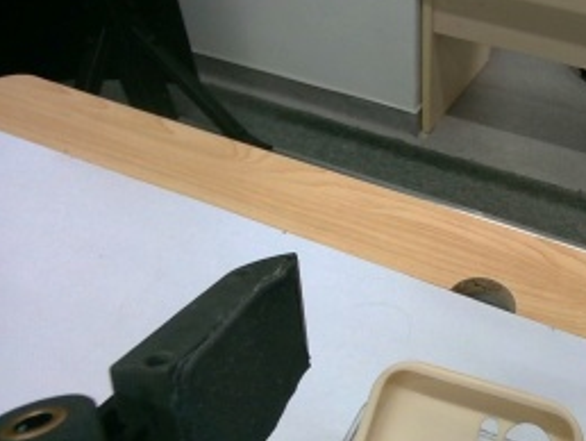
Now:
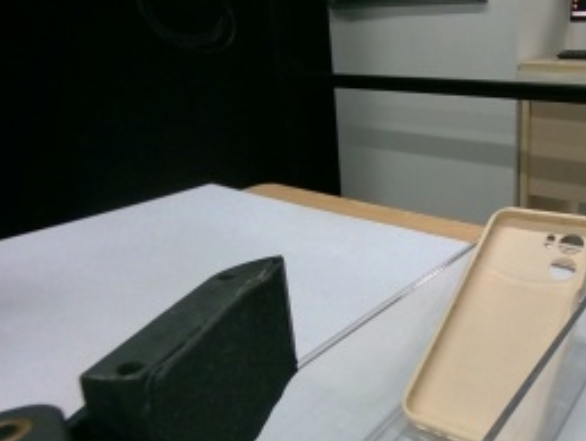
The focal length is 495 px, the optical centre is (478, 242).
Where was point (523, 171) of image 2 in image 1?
[426, 2]
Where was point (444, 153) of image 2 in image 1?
out of view
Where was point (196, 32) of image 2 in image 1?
out of view
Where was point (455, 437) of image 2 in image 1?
out of view
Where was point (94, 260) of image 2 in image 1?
out of view
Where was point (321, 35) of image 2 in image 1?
out of view
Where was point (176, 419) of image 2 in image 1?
on the gripper
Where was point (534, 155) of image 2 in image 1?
out of view
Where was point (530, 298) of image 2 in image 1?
out of view
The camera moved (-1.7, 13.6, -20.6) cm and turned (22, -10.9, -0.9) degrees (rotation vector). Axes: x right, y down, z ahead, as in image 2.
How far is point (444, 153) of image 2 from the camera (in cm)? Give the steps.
In image 1: out of view, so can't triangulate
Estimated depth ≈ 174.2 cm
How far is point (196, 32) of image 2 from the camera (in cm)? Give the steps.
In image 1: out of view, so can't triangulate
Estimated depth ≈ 142.1 cm
